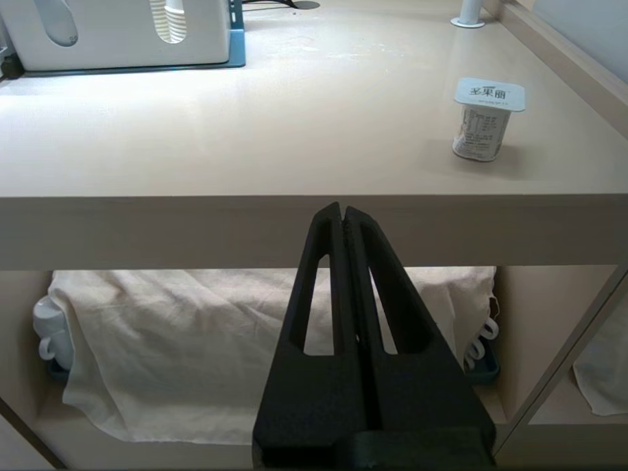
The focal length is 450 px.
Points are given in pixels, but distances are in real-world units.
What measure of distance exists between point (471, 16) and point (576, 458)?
821 mm

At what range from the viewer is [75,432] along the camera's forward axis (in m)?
0.745

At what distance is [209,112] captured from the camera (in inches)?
20.35

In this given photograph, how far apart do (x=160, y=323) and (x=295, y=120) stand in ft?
1.366

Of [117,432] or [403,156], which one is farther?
[117,432]

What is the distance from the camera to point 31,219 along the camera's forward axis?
40.9cm

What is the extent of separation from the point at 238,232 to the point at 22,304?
19.39 inches

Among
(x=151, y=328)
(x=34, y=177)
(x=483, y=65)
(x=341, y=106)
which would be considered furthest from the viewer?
(x=151, y=328)

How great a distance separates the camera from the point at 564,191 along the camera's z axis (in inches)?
16.24

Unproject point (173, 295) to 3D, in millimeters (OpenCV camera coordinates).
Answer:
(-229, 98, 725)

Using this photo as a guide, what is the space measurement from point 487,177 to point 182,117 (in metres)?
0.333

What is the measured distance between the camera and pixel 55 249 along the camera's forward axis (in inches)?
17.17

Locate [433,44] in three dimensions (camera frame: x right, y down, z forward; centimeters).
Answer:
(18.4, -29.4, 69.5)

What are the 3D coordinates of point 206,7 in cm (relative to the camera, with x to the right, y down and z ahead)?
(-13.8, -29.2, 57.0)

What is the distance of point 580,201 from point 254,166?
0.306 meters

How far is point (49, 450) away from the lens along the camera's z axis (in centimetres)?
77.8

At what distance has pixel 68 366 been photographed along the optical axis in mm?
748

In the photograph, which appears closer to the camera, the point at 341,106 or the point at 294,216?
the point at 294,216

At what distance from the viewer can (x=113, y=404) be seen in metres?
0.744

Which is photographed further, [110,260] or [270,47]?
[270,47]

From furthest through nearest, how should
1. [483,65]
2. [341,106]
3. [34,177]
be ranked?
[483,65], [341,106], [34,177]

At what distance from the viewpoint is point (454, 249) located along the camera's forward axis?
0.454 m

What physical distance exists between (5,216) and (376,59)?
0.506 metres
